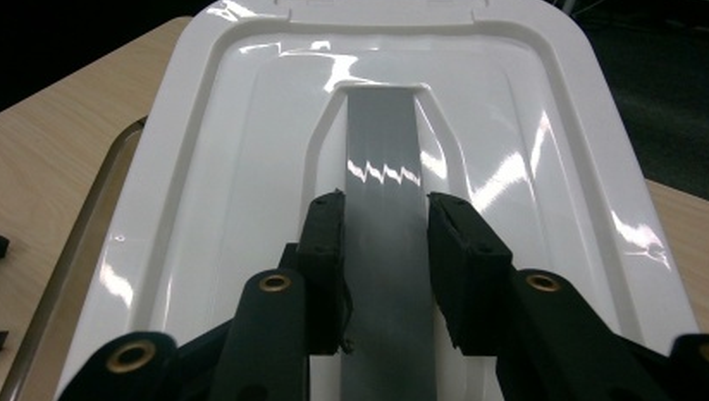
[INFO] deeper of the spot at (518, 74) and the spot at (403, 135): the spot at (518, 74)
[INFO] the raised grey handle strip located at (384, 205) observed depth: 113 mm
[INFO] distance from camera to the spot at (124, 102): 468 mm
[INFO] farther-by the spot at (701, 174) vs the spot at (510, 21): 1026 mm
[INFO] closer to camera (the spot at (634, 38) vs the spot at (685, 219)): the spot at (685, 219)
